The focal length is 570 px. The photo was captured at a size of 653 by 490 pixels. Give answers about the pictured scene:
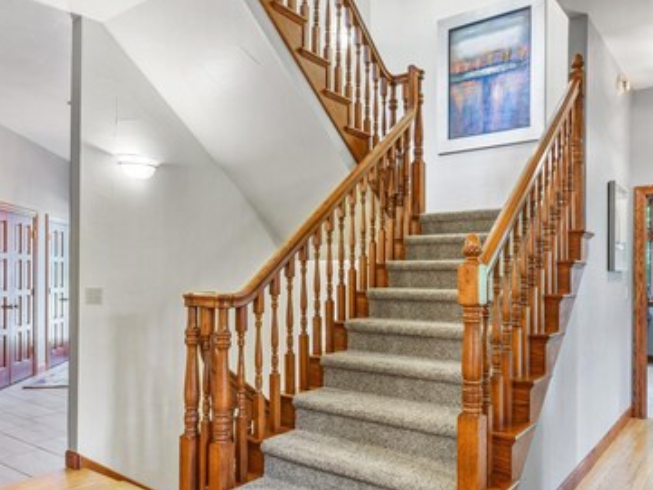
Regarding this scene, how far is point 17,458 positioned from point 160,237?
1809mm

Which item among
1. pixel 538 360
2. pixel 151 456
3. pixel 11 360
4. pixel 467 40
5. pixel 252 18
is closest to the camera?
pixel 538 360

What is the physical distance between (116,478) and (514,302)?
2688mm

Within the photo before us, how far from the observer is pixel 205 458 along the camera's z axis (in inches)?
108

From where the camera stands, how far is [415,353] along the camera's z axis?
10.1ft

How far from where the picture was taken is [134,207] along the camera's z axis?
13.3ft

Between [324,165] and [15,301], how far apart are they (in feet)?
16.3

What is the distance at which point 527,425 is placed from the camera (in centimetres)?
243

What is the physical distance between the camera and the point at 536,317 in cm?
276

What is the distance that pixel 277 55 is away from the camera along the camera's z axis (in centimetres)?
331

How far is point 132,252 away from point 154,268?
213 mm

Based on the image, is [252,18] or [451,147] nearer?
[252,18]

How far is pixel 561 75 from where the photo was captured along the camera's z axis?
4442 mm

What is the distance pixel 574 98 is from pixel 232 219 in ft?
8.62

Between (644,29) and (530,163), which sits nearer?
(530,163)

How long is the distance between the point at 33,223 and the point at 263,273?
565cm

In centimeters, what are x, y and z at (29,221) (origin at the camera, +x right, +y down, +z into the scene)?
(-364, -29, 729)

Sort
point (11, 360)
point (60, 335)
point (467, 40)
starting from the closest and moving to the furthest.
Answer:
point (467, 40) < point (11, 360) < point (60, 335)

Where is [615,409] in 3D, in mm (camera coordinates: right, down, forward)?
(2184, 1241, 4113)

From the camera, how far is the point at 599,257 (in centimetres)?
351

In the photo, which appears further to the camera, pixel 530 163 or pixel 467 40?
pixel 467 40

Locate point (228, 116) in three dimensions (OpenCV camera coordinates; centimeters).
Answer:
(-65, -87, 392)

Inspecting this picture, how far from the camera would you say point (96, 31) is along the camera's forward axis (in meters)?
3.71
